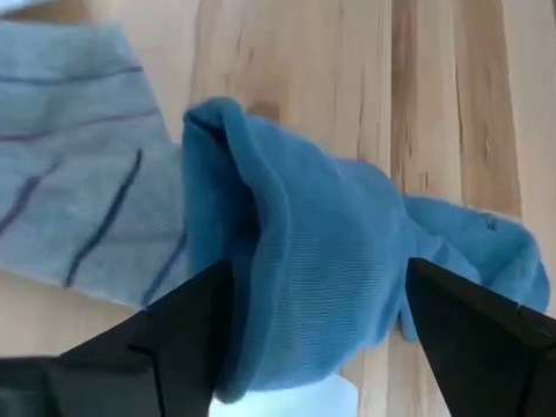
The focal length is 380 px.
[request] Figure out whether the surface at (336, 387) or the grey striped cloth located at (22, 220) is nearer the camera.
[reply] grey striped cloth located at (22, 220)
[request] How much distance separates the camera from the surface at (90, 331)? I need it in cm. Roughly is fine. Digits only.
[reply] 11
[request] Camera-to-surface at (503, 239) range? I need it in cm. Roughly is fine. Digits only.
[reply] 17
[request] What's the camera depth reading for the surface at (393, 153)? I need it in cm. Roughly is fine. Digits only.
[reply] 18
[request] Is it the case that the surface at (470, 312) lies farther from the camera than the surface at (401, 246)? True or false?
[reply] false
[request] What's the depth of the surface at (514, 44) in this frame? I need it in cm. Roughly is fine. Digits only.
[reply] 24
